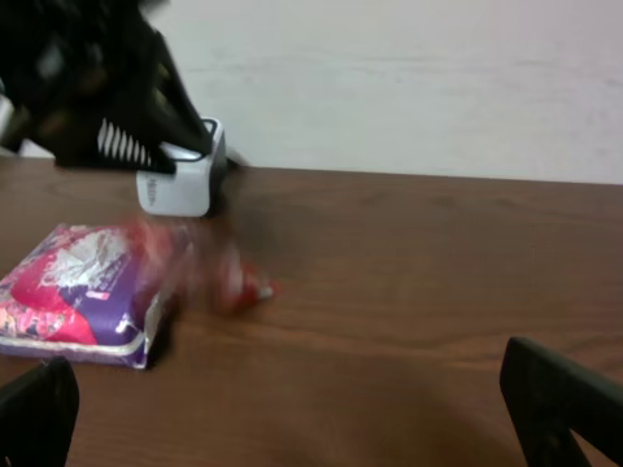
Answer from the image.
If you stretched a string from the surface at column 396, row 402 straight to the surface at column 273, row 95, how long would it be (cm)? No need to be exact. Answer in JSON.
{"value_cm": 42}
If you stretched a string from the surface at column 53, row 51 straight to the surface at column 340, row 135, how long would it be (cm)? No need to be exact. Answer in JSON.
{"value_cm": 43}
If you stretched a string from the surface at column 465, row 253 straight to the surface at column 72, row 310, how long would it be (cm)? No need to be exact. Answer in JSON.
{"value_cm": 36}
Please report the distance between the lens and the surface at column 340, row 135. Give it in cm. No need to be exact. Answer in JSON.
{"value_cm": 58}
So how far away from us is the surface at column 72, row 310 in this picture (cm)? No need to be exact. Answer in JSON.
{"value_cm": 27}
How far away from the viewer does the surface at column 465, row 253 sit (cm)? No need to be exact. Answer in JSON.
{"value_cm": 43}
